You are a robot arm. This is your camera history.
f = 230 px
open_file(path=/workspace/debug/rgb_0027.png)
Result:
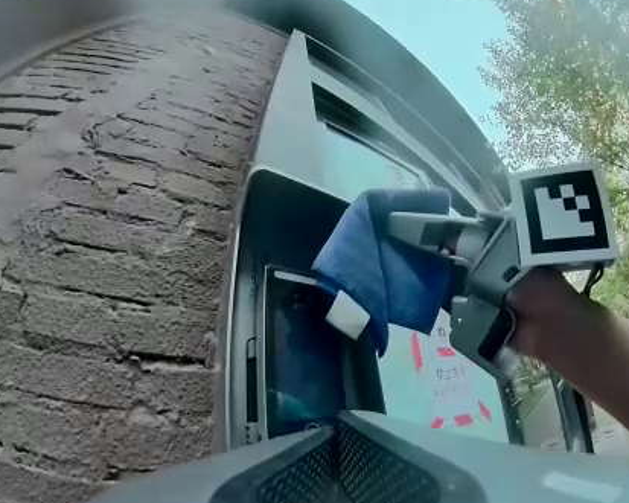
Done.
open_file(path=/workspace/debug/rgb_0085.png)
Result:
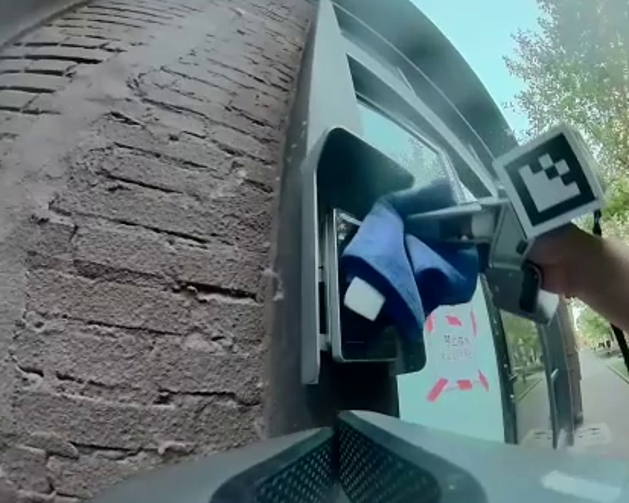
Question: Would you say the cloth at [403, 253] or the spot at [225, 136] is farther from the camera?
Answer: the spot at [225, 136]

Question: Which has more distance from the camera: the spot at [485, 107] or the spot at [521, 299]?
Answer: the spot at [485, 107]

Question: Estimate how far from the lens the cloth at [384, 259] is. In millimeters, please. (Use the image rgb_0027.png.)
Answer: 207 mm

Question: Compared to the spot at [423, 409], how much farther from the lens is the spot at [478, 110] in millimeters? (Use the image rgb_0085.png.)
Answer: 2249 mm

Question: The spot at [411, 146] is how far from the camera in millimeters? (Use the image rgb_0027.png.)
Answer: 1438 mm

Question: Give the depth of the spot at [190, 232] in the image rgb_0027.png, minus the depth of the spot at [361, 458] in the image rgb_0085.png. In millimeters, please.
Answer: 281 mm

